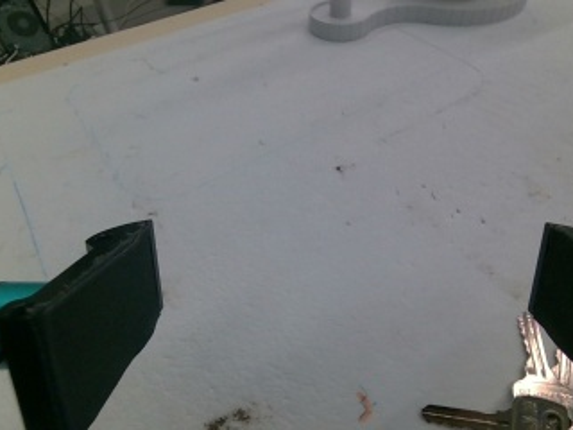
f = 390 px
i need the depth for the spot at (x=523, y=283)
7.3 inches
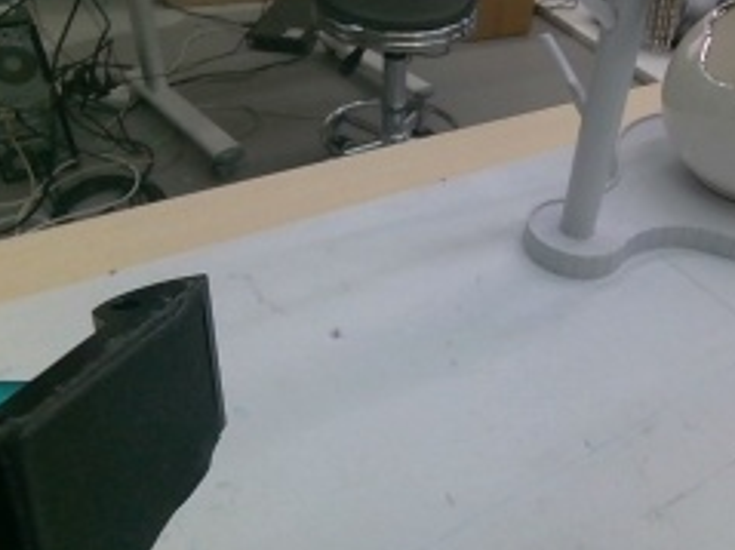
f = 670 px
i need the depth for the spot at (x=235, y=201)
17.4 inches
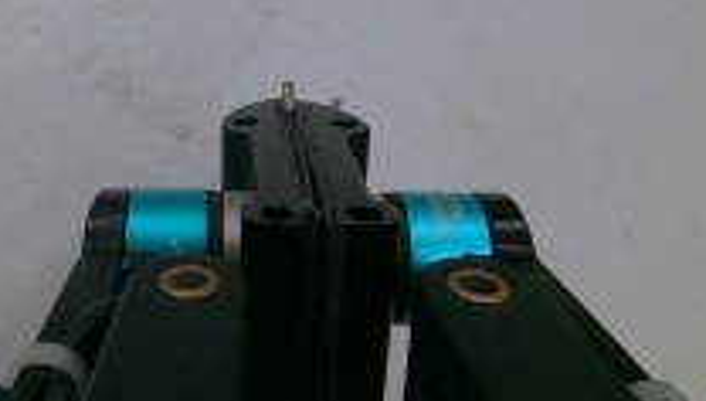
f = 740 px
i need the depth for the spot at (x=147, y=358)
2.4 inches
